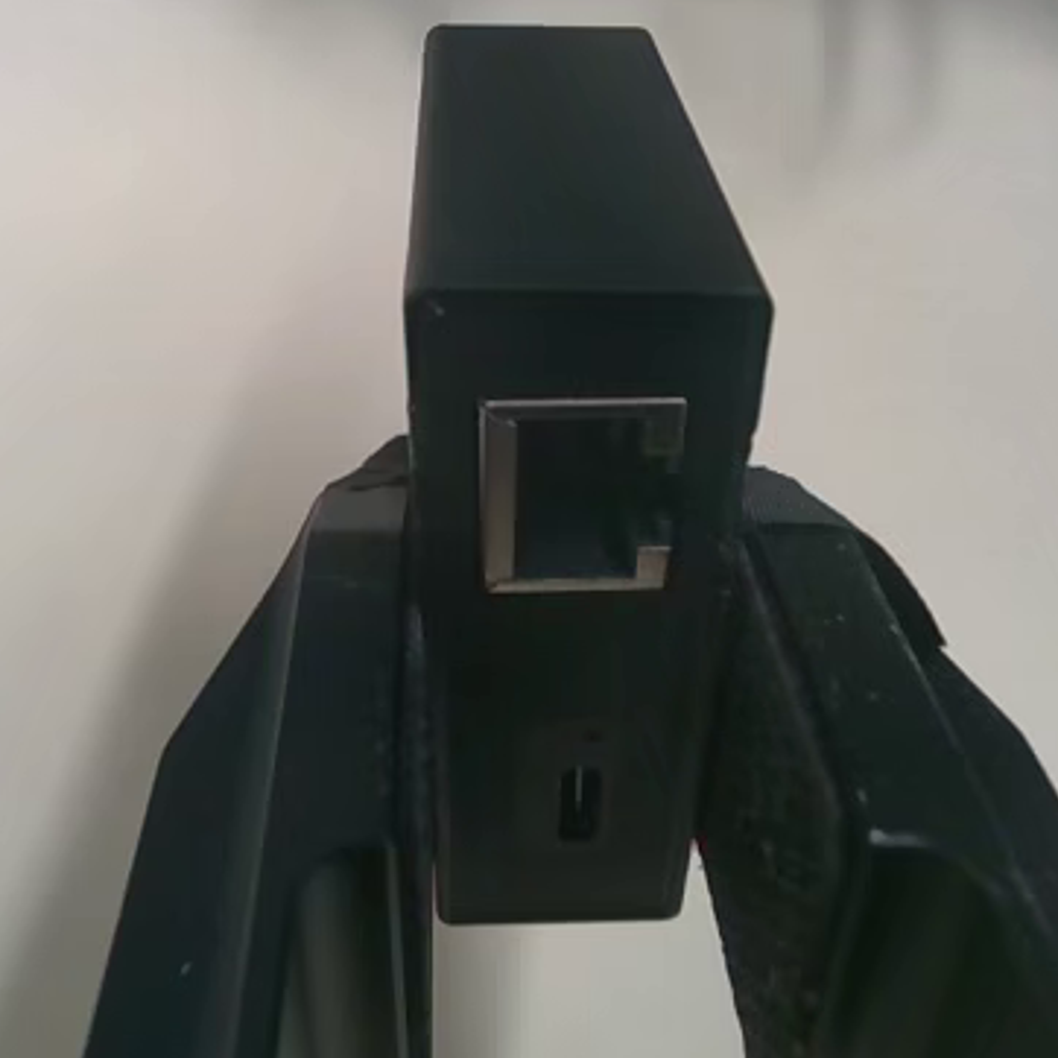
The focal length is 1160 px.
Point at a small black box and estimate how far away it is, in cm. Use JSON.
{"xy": [588, 308], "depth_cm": 6.3}
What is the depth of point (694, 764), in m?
0.077
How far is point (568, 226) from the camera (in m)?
0.069
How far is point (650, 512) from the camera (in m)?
0.070
